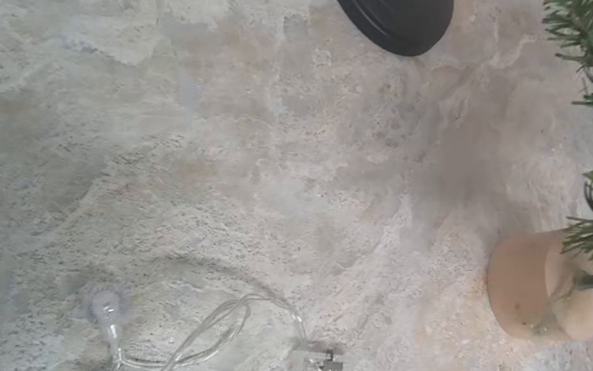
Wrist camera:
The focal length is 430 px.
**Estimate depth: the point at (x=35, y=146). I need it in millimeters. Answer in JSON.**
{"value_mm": 195}

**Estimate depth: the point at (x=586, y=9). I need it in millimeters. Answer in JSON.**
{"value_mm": 176}

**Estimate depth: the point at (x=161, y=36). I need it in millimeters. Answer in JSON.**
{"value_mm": 229}

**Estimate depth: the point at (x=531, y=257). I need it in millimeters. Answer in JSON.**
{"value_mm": 276}

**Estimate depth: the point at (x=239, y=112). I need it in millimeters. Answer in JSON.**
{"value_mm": 240}

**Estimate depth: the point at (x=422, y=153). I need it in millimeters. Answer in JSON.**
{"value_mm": 297}

